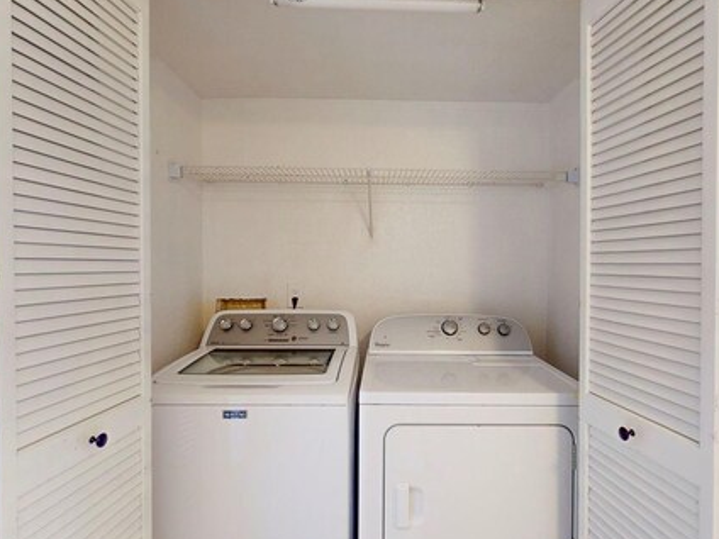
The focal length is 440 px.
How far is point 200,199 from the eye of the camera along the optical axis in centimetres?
252

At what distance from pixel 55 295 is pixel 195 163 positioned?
1.54 metres

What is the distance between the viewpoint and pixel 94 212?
1203 millimetres

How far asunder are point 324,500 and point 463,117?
6.68ft

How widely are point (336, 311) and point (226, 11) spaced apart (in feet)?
4.69

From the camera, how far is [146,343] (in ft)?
4.71

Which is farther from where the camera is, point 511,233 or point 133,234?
point 511,233

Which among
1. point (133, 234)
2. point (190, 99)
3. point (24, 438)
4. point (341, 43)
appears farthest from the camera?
point (190, 99)

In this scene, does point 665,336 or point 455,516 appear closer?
point 665,336

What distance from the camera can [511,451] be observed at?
4.98ft

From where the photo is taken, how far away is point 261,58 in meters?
2.02

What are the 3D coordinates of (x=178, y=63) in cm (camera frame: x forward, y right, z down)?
(210, -83, -96)

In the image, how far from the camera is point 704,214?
0.91 m

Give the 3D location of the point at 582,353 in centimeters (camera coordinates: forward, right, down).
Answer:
(137, 72, 27)

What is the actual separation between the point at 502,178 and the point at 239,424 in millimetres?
1797

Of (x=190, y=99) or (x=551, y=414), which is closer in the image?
(x=551, y=414)

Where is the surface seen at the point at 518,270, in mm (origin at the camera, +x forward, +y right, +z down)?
(2490, 925, 5)

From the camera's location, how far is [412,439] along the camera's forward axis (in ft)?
5.05

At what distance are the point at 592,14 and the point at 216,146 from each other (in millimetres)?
1964

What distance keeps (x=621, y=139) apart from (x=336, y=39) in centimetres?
119

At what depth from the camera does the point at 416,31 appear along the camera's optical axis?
1721 millimetres

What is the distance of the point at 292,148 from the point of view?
252 centimetres

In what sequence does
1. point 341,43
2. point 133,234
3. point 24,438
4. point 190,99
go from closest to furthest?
point 24,438
point 133,234
point 341,43
point 190,99
